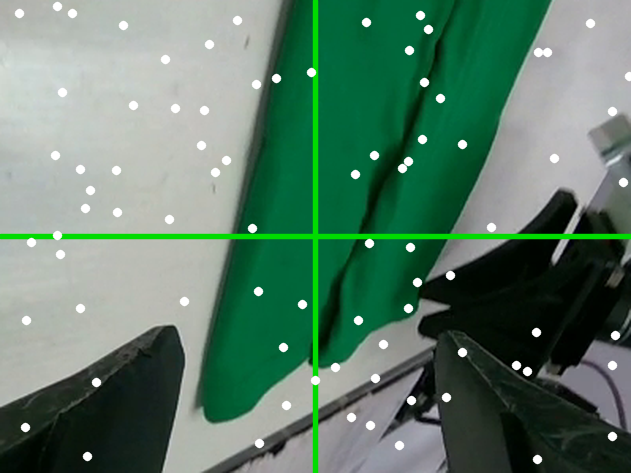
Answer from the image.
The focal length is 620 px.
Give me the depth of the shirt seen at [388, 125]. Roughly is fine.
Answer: 300 mm
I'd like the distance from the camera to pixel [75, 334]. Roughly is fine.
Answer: 224 mm
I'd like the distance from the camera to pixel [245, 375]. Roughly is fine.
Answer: 314 mm
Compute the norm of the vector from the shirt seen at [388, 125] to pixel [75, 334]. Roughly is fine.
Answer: 169 mm
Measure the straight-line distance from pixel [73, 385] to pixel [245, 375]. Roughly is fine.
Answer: 214 mm
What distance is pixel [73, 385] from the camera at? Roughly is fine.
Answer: 105 mm
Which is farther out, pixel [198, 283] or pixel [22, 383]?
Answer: pixel [198, 283]
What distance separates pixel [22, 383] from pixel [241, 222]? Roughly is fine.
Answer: 102 mm
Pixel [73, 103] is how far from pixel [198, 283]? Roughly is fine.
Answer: 104 mm
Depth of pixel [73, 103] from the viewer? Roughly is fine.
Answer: 178 mm
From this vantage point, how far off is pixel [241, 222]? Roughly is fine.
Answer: 261 mm
